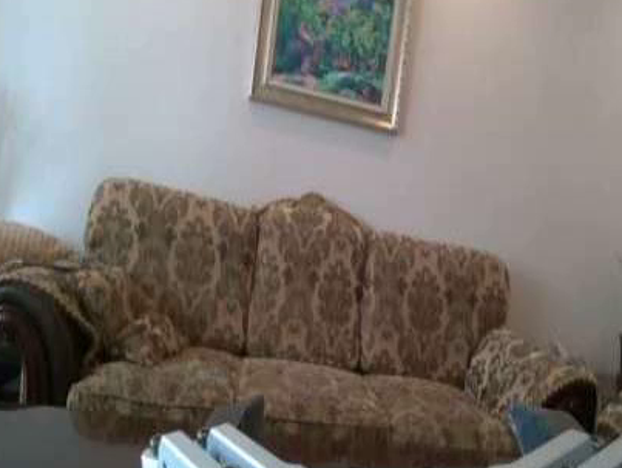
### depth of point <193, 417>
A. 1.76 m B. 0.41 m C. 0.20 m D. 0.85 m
A. 1.76 m

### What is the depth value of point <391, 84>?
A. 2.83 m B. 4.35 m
A. 2.83 m

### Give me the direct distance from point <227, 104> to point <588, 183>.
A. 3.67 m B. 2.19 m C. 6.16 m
B. 2.19 m

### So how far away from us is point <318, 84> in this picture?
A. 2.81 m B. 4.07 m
A. 2.81 m

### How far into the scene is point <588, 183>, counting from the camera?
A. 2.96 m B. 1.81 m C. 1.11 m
A. 2.96 m

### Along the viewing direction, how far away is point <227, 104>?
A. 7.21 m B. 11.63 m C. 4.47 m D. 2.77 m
D. 2.77 m

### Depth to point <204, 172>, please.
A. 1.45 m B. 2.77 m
B. 2.77 m

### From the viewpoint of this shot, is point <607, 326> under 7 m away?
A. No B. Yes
B. Yes

